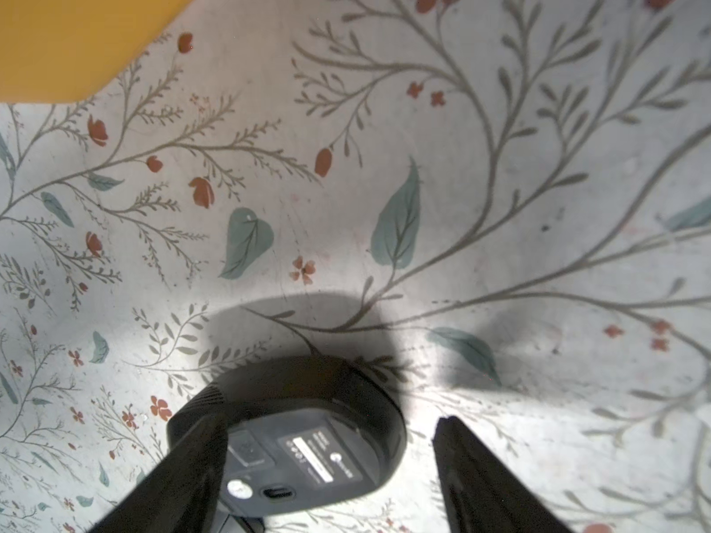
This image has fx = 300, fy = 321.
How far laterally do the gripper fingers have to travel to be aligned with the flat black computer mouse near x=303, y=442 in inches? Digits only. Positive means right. -0.4
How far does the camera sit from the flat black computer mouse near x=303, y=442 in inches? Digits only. 4.1
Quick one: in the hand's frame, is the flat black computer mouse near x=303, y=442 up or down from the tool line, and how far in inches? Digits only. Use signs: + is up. -0.5
